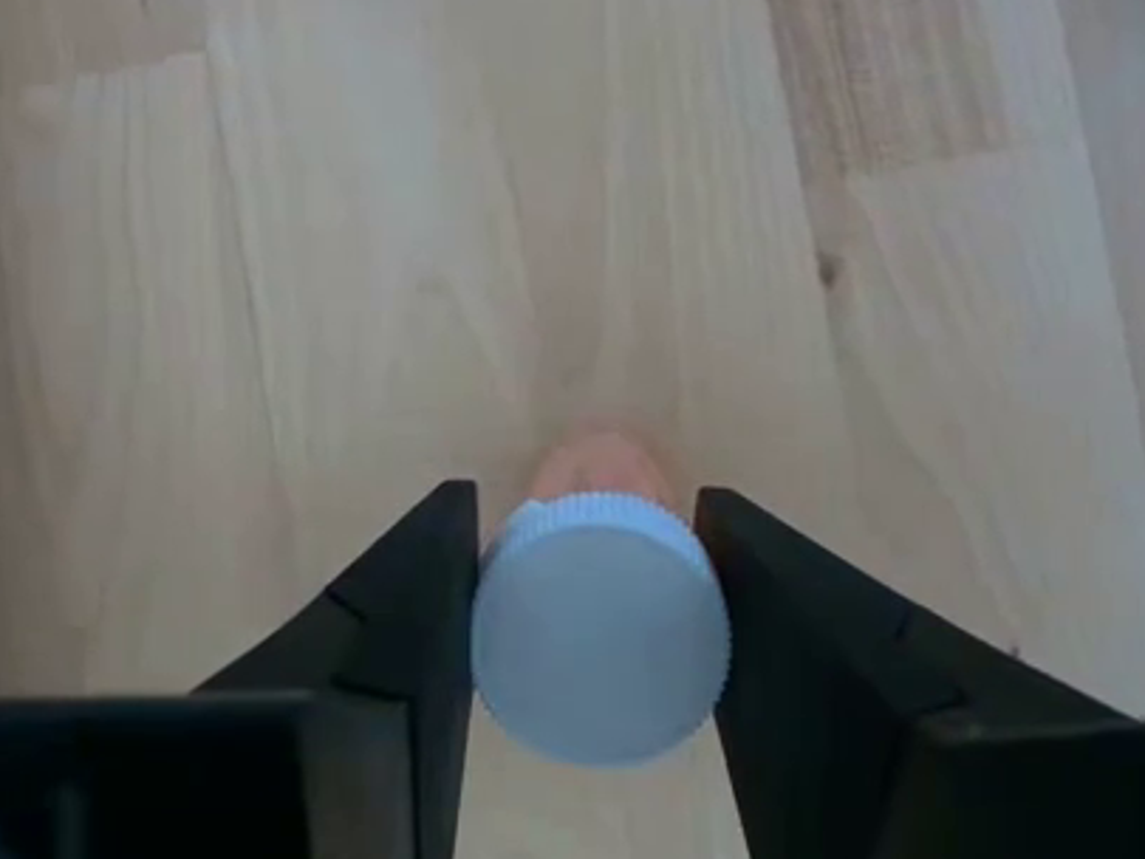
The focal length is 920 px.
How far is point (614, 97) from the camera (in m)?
0.154
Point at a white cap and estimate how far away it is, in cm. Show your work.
Location: (597, 631)
Edge pixels: (600, 493), (600, 764)
Span in the image = 764 - 493 = 271 px
True span ≈ 2.7 cm
Depth = focal length × true span / span in the image = 920 × 2.7 / 271 = 9.2 cm
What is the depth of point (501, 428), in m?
0.154
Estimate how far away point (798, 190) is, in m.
0.153
